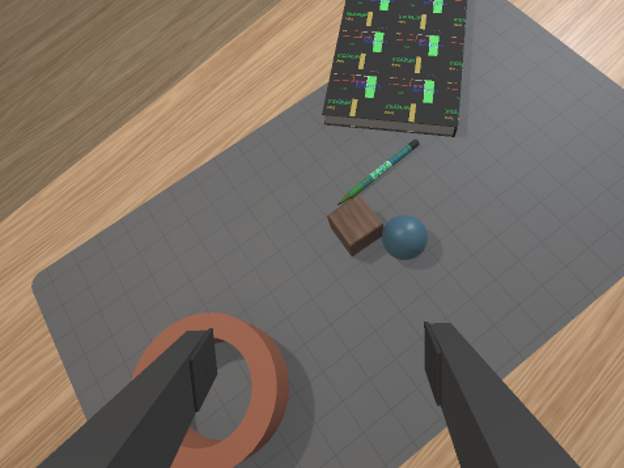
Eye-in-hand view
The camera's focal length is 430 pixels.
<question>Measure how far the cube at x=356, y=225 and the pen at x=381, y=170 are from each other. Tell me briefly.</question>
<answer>About 75 mm, straight-line.</answer>
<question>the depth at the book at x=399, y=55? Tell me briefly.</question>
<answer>436 mm, roughly.</answer>
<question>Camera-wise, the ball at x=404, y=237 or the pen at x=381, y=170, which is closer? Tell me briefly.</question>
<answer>the ball</answer>
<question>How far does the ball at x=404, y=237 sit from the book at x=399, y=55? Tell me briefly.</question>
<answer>Straight line: 207 mm.</answer>
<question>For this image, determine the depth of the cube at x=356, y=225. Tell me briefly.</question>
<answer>Close to 368 mm.</answer>
